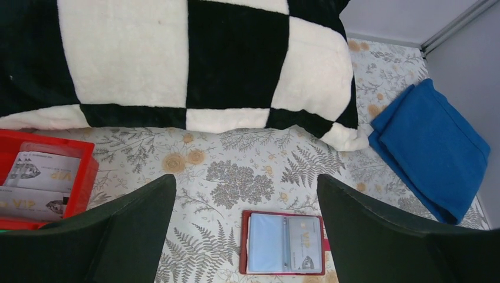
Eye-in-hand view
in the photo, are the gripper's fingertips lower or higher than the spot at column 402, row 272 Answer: The gripper's fingertips are higher in the photo.
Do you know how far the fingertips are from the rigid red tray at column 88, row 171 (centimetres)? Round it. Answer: The gap is 31 centimetres.
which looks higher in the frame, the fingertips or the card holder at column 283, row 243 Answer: The fingertips are higher in the frame.
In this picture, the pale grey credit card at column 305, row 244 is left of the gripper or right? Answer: Right for the pale grey credit card at column 305, row 244.
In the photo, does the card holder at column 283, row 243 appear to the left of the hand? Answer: nope
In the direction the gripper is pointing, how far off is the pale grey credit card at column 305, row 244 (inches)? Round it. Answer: About 3 inches along the axis.
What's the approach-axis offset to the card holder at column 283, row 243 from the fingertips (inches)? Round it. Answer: 3 inches along the approach axis.
